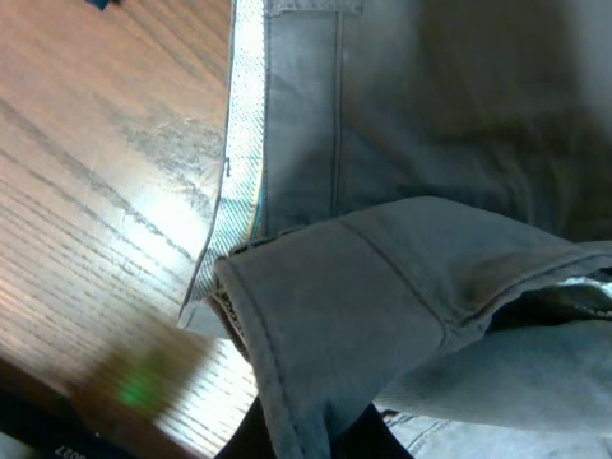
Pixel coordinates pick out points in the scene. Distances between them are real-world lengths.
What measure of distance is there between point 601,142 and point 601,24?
0.187 ft

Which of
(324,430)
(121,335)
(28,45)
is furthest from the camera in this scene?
(121,335)

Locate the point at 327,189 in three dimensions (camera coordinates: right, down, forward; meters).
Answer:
(0.011, -0.020, 0.207)

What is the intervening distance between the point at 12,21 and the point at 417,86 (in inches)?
7.62

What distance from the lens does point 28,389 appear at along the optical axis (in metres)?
0.239

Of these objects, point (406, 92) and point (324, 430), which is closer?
point (324, 430)

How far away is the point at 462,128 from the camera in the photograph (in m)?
0.207

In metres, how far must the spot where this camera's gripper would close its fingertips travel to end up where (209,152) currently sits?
0.147

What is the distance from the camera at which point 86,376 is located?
23.9cm

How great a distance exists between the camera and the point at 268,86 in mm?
201

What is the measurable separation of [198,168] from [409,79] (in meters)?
0.115

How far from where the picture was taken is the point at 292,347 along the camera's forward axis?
8.0 cm

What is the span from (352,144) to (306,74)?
4.0 cm

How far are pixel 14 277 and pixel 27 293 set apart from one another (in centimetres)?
1.1

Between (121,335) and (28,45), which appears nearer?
(28,45)

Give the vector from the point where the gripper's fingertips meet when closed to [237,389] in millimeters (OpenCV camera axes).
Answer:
(-41, 61, 151)

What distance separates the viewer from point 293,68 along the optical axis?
0.199 metres

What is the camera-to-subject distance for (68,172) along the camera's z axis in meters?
0.211

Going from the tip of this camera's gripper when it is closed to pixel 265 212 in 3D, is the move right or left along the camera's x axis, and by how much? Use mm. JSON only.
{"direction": "left", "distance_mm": 21}

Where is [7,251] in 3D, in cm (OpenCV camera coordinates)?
(-15.8, 1.2, 21.9)

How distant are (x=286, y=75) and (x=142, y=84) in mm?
71

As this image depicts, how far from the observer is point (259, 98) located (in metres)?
0.202

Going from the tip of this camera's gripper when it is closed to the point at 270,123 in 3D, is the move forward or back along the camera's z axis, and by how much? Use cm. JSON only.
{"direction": "forward", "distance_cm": 10.9}

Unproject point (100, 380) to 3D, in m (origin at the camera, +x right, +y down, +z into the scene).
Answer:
(-0.120, 0.088, 0.240)

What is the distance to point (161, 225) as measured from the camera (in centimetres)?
22.0

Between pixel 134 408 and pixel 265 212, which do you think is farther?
pixel 134 408

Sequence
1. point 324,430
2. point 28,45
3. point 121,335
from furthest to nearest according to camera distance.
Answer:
point 121,335 → point 28,45 → point 324,430
